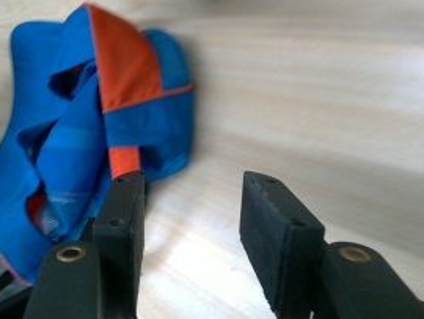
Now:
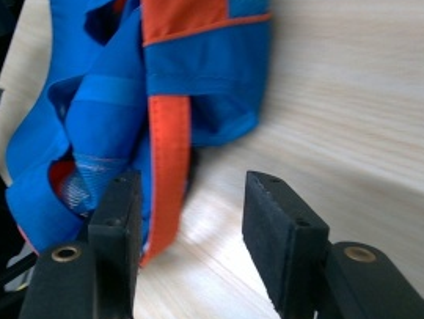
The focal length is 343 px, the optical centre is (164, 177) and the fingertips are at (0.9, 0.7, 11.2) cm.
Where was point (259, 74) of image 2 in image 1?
[187, 128]
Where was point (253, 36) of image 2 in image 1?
[180, 102]
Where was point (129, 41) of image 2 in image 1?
[89, 101]
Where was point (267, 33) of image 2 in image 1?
[190, 98]
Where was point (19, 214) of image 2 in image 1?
[1, 243]
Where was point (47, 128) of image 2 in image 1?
[16, 166]
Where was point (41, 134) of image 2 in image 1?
[10, 172]
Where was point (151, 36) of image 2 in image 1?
[108, 105]
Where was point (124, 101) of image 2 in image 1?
[87, 147]
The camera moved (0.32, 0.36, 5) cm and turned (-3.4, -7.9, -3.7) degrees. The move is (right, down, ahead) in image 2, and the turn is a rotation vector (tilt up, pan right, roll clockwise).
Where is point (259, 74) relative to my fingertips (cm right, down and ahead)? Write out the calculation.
In image 1: (187, 128)
Lens distortion: small
With the camera's turn undone = (187, 128) rotated by (3.4, 7.9, 3.7) degrees = (240, 109)
Disparity in y = 109 - 74 = 35 px
Pixels from centre = 109 - 177 = -68 px
Depth = (focal length * move down - pixels from centre * move ahead) / disparity = (343 * 0.36 - (-68) * 5) / 35 = (123.48 - (-340)) / 35 = 463.48 / 35 = 13.2 cm
Right of the camera = (x - centre x) * depth / focal length = (259 - 164) * 13.2 / 343 = 3.7 cm
Down from the camera = (y - centre y) * depth / focal length = (74 - 177) * 13.2 / 343 = -4.0 cm
Offset = (right, down, depth) - fingertips = (3.7, -4.0, 13.2) - (0.9, 0.7, 11.2) = (2.8, -4.7, 2.0) cm
Between the fingers? no
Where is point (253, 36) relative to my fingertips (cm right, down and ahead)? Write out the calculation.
In image 1: (180, 102)
Lens distortion: small
With the camera's turn undone = (180, 102) rotated by (3.4, 7.9, 3.7) degrees = (234, 82)
Disparity in y = 82 - 36 = 46 px
Pixels from centre = 82 - 177 = -95 px
Depth = (focal length * move down - pixels from centre * move ahead) / disparity = (343 * 0.36 - (-95) * 5) / 46 = (123.48 - (-475)) / 46 = 598.48 / 46 = 13.0 cm
Right of the camera = (x - centre x) * depth / focal length = (253 - 164) * 13.0 / 343 = 3.4 cm
Down from the camera = (y - centre y) * depth / focal length = (36 - 177) * 13.0 / 343 = -5.3 cm
Offset = (right, down, depth) - fingertips = (3.4, -5.3, 13.0) - (0.9, 0.7, 11.2) = (2.5, -6.0, 1.8) cm
Between the fingers? no
